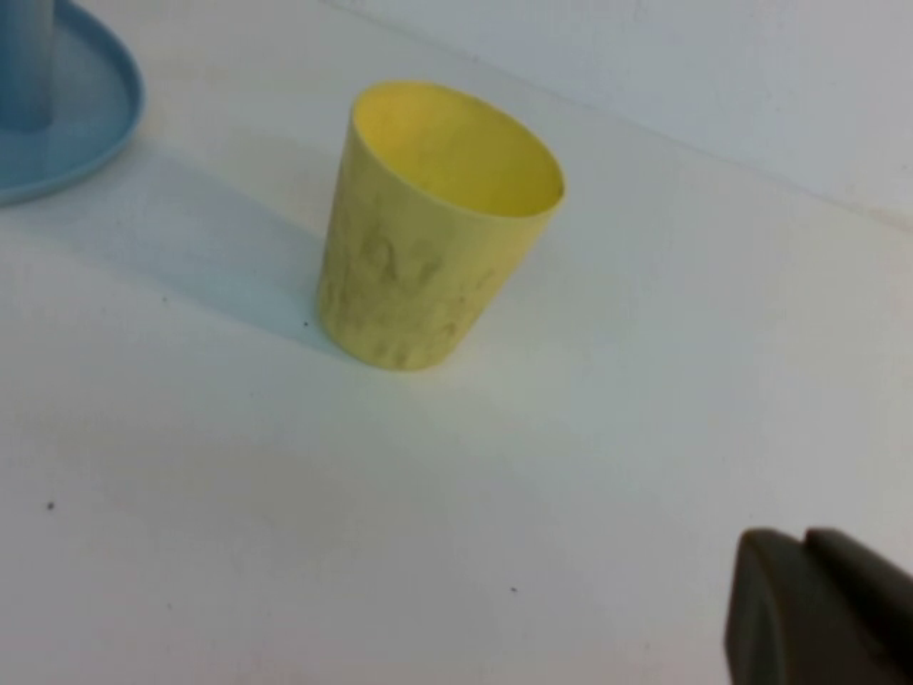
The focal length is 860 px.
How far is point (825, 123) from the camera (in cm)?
57.7
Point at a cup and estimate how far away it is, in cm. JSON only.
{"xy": [428, 229], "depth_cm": 27.2}
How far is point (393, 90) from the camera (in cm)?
30.1
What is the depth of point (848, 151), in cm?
59.0
